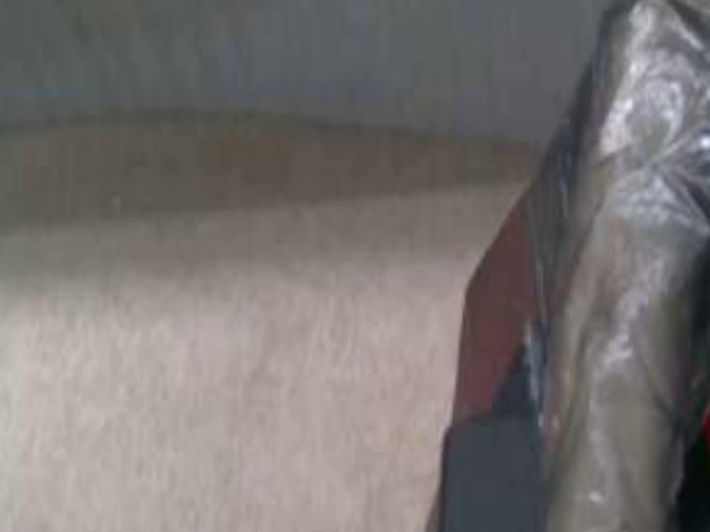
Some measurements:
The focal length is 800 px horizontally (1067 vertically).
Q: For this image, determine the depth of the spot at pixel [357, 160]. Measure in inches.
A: approximately 27.7in
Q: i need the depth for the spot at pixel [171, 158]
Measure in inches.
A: approximately 29.8in
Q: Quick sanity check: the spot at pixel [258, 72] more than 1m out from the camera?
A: no
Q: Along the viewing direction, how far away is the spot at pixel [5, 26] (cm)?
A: approximately 74.5cm
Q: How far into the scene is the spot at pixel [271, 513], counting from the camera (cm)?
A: approximately 54.7cm
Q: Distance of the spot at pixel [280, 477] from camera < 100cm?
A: yes
